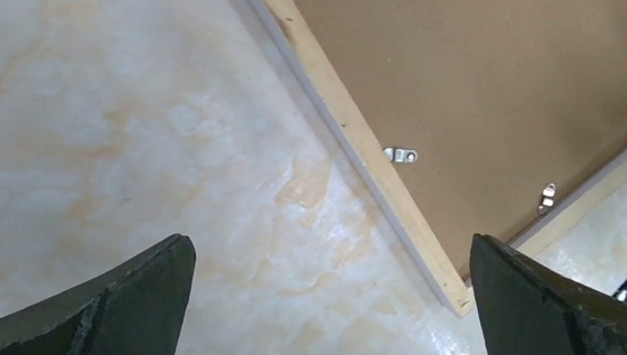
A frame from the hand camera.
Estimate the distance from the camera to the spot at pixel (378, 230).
31.1 cm
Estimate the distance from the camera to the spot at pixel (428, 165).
30.7 cm
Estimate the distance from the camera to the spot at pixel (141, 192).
26.9 cm
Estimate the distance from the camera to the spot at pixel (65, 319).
8.2 cm
